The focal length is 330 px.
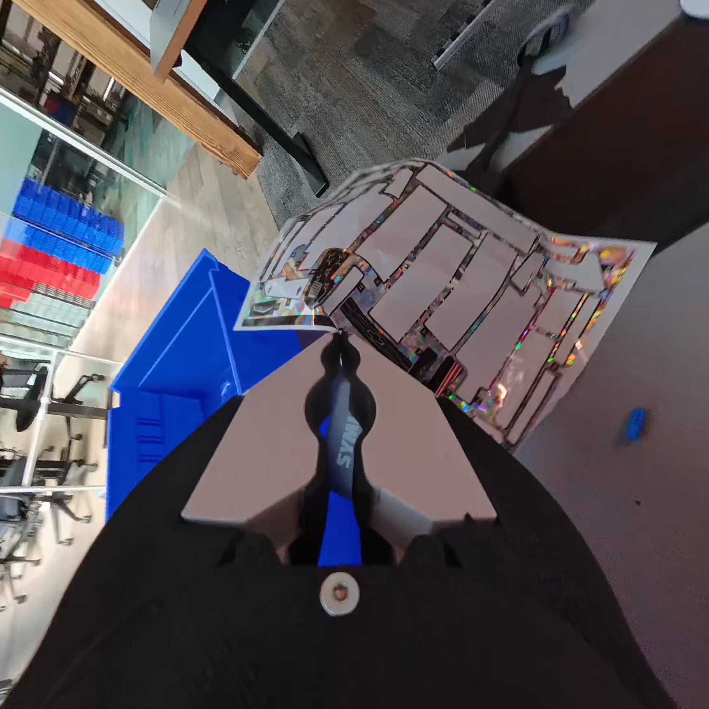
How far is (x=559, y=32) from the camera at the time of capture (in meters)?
0.248

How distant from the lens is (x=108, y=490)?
29.8 centimetres

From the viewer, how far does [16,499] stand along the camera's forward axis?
2.126 meters

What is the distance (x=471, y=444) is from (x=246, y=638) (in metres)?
0.060

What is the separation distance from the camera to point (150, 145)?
416.6 cm

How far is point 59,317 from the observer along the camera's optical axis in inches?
159.30

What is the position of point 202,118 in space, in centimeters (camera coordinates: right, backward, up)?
(-83.1, -182.2, 127.7)

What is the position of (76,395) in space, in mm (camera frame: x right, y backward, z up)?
(-2922, -3351, -439)

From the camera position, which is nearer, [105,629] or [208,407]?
[105,629]

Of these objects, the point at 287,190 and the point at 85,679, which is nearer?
the point at 85,679

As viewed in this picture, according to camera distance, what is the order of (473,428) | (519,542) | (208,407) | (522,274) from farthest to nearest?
(208,407)
(522,274)
(473,428)
(519,542)

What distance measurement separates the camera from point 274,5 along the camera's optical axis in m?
2.691

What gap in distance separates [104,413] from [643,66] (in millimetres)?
3324

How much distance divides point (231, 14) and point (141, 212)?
10.985 feet

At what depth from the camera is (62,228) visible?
357.4cm

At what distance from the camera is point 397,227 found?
7.00 inches

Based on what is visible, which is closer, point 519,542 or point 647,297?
point 519,542

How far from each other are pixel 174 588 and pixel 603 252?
9.58 inches

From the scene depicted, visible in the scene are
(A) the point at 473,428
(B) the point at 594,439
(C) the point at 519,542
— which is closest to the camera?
(C) the point at 519,542

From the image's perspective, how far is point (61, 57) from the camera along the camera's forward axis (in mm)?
4161

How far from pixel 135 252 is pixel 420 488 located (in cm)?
426.1

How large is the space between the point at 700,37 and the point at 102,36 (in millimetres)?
2259

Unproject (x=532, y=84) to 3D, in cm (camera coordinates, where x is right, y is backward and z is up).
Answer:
(13.1, -25.8, 19.9)
